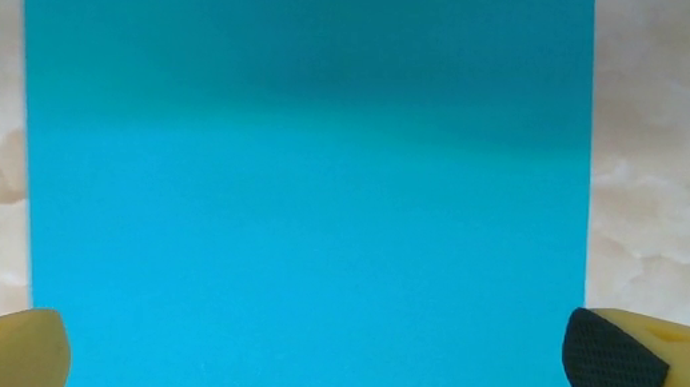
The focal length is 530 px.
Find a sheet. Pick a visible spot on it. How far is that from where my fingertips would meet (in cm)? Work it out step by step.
Where the fingertips would meet: at (322, 334), depth ≈ 9.3 cm
Sheet: at (306, 198), depth ≈ 17.5 cm
Forward = object depth - fingertip depth = 17.5 - 9.3 = 8.2 cm
Right of the fingertips ≈ -0.5 cm
Down from the fingertips ≈ -1.5 cm
Total distance = √(forward² + right² + down²) = √(8.2² + (-0.5)² + (-1.5)²) = 8.4 cm
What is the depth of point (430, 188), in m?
0.171
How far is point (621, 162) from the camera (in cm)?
16.5
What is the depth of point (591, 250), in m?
0.167
